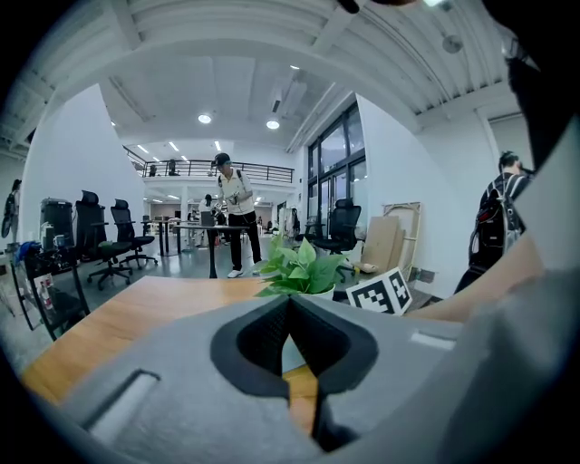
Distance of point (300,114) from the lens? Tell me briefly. Point (300,114) lies at roughly 4.625 m from the camera.
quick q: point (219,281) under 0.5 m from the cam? nope
